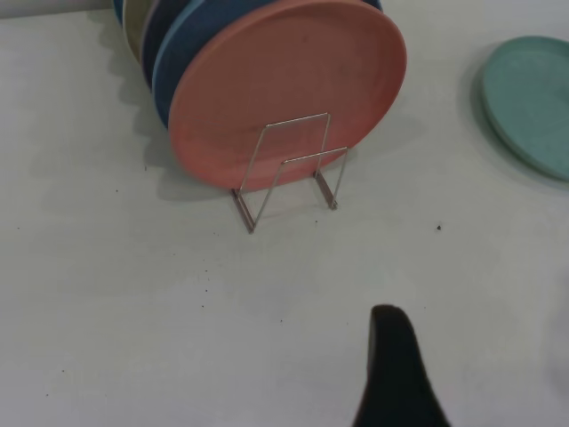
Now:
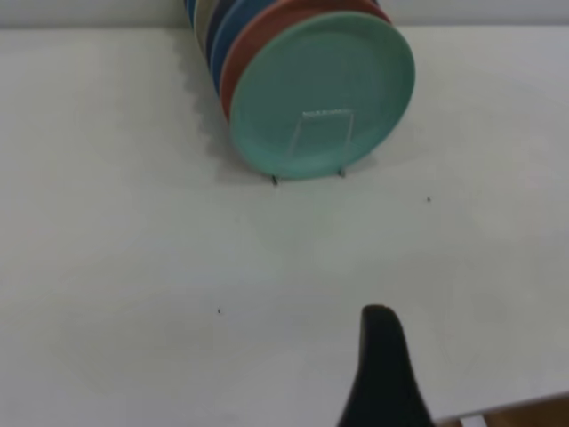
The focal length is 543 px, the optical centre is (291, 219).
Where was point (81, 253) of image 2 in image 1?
[4, 366]
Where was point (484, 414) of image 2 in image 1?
out of view
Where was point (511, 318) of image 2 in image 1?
[545, 384]
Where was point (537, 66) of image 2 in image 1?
[549, 27]
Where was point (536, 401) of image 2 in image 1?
out of view
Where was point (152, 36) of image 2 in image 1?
[70, 20]
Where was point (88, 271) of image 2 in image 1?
[16, 394]
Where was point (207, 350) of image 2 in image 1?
out of view
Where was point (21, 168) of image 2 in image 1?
out of view
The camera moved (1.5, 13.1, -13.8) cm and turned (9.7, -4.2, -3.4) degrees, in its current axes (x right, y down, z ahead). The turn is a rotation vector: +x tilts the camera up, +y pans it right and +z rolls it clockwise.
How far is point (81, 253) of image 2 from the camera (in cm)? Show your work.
Same point in image 1: (4, 366)
Lens distortion: small
Corrected for the turn = (4, 366) rotated by (-9.7, 4.2, 3.4) degrees = (27, 446)
Parallax in y = 446 - 253 = 193 px
Pixels from centre = 446 - 219 = 227 px
Depth = (focal length · move down - pixels from centre · move ahead) / parallax = (543 · 13.1 - 227 · (-13.8)) / 193 = (7113.3 - (-3132.6)) / 193 = 10245.9 / 193 = 53.1 cm
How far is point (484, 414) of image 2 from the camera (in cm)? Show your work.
Same point in image 1: out of view, so can't triangulate
Depth ≈ 50.4 cm
